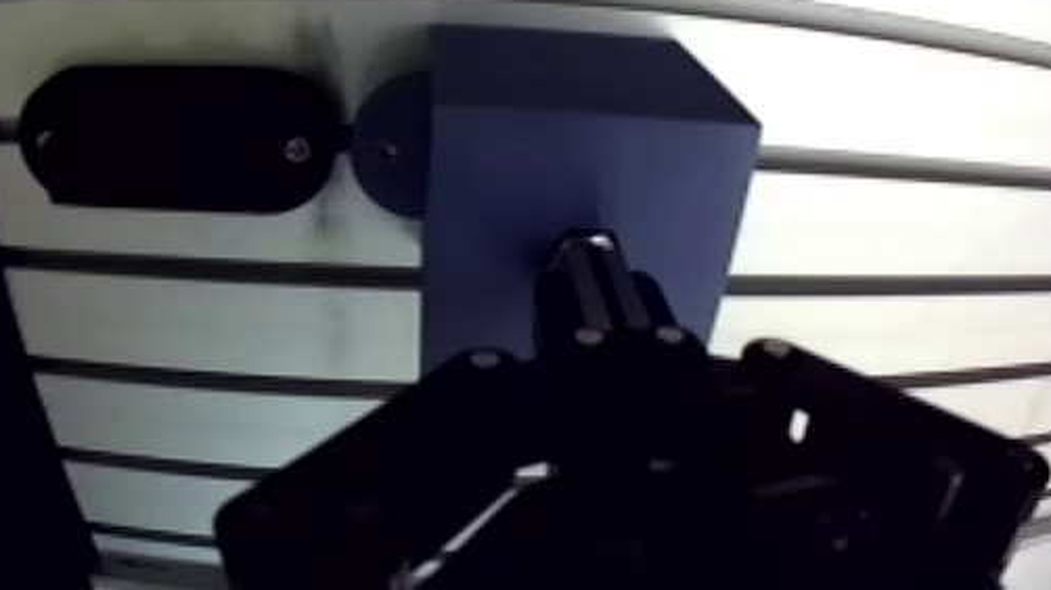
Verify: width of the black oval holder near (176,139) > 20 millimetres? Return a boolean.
True
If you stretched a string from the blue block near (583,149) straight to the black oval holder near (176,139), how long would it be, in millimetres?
approx 125 millimetres
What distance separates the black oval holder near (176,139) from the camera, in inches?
Depth: 9.1 inches.
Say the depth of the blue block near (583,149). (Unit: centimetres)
It's about 17.2 centimetres away.
